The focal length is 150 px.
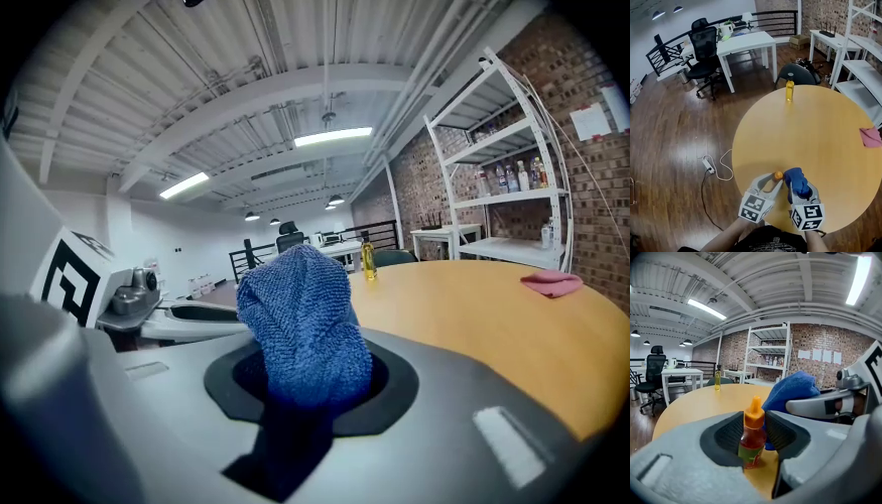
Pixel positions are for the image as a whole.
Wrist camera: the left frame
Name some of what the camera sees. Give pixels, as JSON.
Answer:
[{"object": "cloth", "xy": [302, 327]}]

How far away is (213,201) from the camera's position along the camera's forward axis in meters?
4.540

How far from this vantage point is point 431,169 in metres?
1.872

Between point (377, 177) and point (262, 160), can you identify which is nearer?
point (262, 160)

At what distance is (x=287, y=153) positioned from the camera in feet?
9.785

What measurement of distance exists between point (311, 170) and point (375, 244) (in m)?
2.832

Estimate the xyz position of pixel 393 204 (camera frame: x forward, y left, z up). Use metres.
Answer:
(3.536, -2.018, 1.225)

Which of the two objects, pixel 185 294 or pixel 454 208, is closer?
pixel 454 208

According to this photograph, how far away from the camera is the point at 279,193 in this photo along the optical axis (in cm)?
476.9

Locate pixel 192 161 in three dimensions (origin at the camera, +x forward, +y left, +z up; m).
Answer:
(2.293, 2.477, 1.838)

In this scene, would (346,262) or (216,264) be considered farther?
(216,264)

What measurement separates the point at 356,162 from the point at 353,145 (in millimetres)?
1100

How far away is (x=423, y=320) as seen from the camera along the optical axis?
0.282m

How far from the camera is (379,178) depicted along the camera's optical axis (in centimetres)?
391.2

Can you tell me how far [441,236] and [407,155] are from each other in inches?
76.57

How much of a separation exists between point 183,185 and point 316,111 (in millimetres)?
2659

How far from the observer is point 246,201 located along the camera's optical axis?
15.123 ft

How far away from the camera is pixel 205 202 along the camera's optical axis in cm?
418.3
